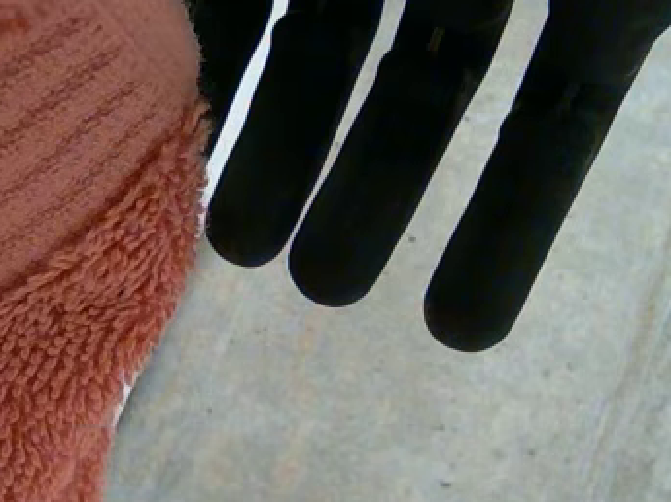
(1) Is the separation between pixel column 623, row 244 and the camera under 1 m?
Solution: Yes
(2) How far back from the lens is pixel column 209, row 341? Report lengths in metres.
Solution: 0.981
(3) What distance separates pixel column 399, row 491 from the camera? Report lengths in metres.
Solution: 0.803
